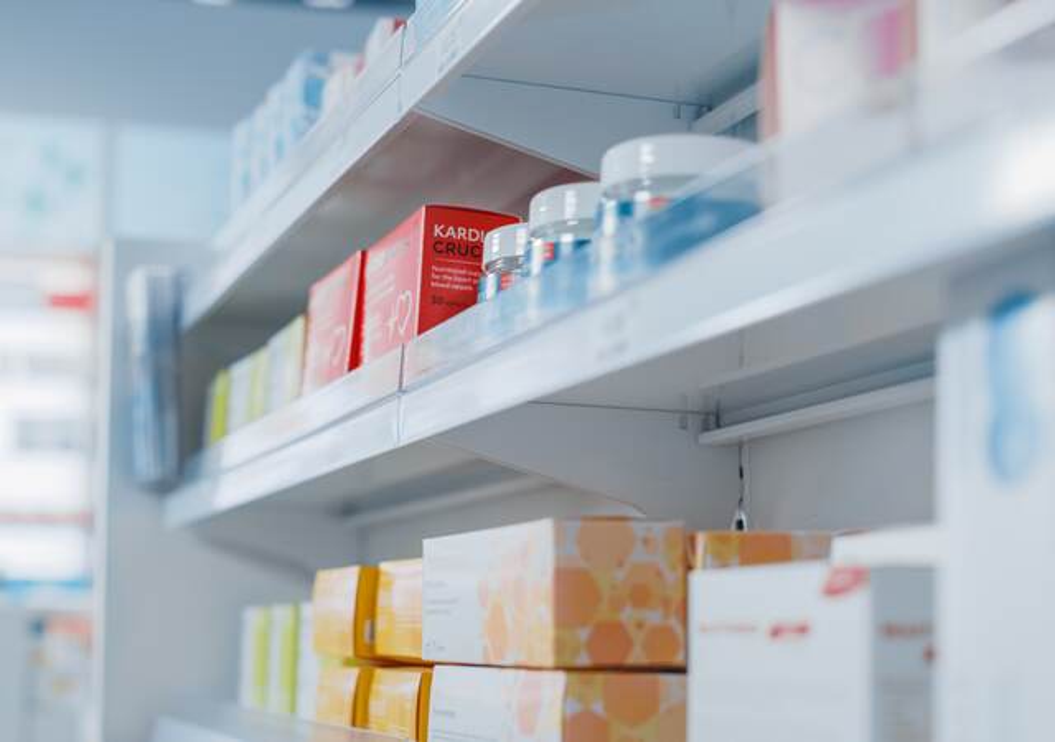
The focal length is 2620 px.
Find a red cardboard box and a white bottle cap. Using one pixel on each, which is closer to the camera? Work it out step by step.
Red cardboard box: pixel (422, 274), depth ≈ 141.1 cm
White bottle cap: pixel (666, 157), depth ≈ 106.5 cm
Depths: 106.5 < 141.1
Closer: white bottle cap
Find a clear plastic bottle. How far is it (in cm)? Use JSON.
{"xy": [647, 192], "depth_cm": 107.0}
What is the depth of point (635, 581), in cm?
111.6
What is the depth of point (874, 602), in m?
0.907
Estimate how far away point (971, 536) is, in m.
0.856
